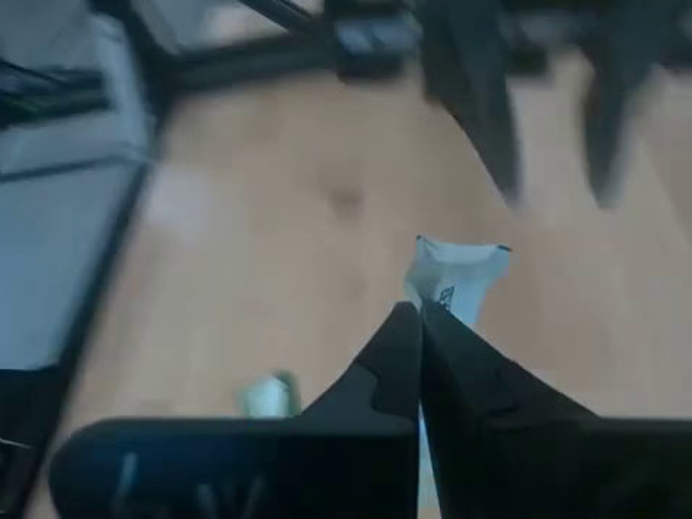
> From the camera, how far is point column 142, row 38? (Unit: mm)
From where the picture was taken, point column 142, row 38 is about 574 millimeters away.
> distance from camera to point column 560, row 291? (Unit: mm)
Point column 560, row 291 is at a depth of 317 millimeters.
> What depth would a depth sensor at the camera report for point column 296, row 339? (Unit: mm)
Point column 296, row 339 has a depth from the camera of 352 millimeters.
